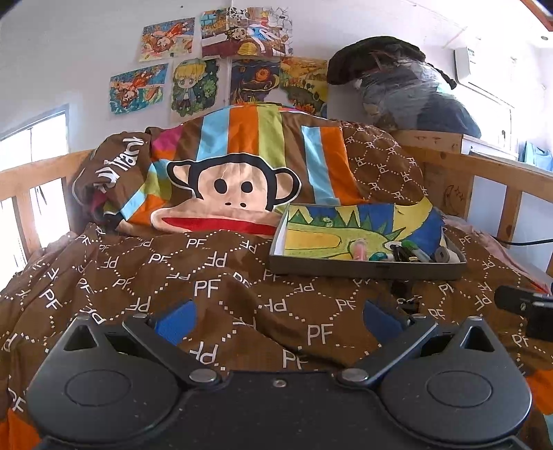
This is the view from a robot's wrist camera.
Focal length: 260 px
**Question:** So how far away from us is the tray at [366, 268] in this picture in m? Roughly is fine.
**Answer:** Roughly 0.40 meters.

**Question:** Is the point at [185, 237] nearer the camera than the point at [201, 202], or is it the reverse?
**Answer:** The point at [185, 237].

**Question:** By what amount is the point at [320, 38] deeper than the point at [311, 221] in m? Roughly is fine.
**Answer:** Roughly 0.51 meters.

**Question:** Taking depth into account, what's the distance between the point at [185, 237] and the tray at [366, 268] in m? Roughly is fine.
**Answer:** Roughly 0.33 meters.

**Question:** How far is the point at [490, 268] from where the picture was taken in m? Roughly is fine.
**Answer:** Roughly 0.39 meters.

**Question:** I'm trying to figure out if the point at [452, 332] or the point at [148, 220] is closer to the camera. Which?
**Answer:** The point at [452, 332].

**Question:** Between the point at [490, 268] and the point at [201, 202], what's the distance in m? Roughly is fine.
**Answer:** Roughly 0.63 meters.

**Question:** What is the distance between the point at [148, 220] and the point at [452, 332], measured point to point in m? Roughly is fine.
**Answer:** Roughly 0.56 meters.

